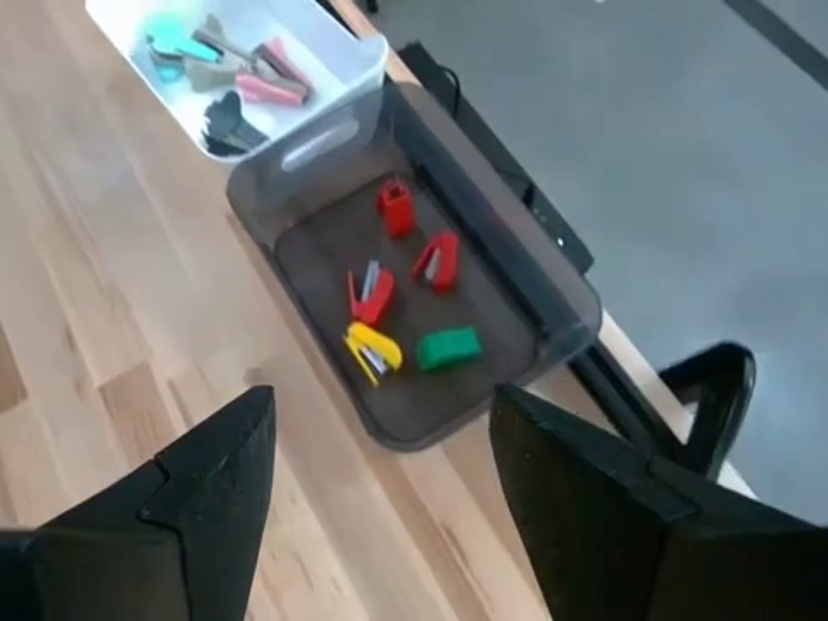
Relative to the camera, the staple removers located at (226, 64) sit at a depth of 0.434 m.
The end-effector-frame vertical offset from the gripper line to the staple removers located at (226, 64) comes out to 0.083 m up.
